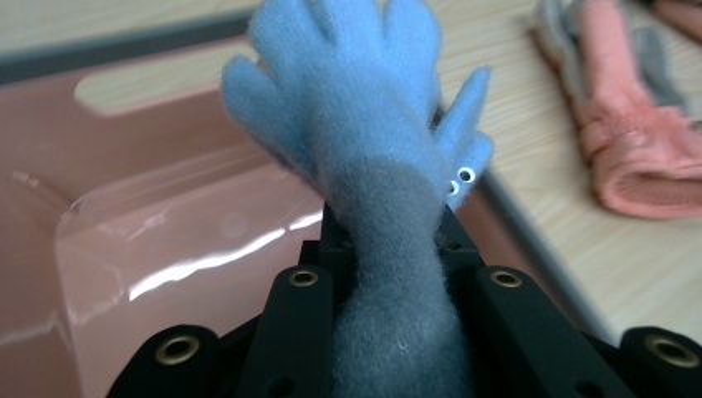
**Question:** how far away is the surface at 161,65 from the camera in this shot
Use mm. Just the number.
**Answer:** 251

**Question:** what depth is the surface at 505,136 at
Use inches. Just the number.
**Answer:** 10.7

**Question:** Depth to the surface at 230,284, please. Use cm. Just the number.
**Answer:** 19.3

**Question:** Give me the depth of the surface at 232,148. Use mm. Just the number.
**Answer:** 222

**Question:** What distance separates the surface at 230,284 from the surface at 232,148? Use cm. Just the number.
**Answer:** 8.3

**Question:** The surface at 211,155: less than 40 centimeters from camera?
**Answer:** yes

